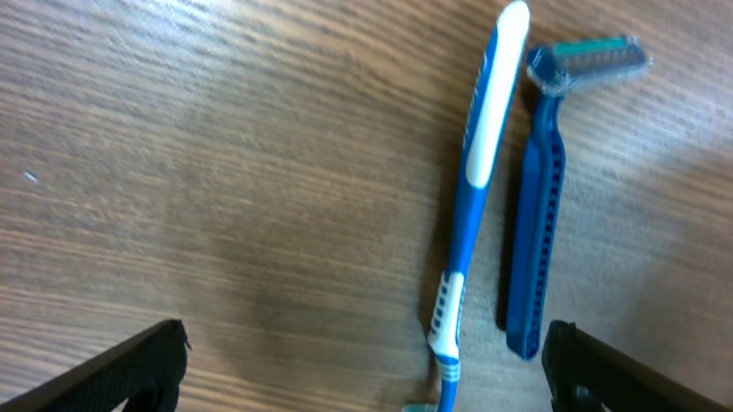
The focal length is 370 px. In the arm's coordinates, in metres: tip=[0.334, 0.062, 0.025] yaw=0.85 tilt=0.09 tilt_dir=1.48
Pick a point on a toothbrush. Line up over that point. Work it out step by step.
Toothbrush: pixel (502, 57)
Going straight down, the gripper lands at: (356, 259)
Error right in the image ≈ 0.037 m
Error up in the image ≈ 0.067 m
Image right, in the arm's axes = (cos(yaw), sin(yaw)) = (cos(0.85), sin(0.85)) = (0.660, 0.751)
Image up, in the arm's axes = (-sin(yaw), cos(yaw)) = (-0.751, 0.660)
Move = error right × image right + error up × image up = 0.037 × (0.660, 0.751) + 0.067 × (-0.751, 0.660) = (-0.026, 0.072) m
New position = tip + move = (0.334, 0.062) + (-0.026, 0.072) = (0.308, 0.134) m
Distance to move = √((-0.026)² + 0.072²) = 0.077 m
Lined up before moving (within 0.02 m)? 0.077 ≥ 0.02, so no
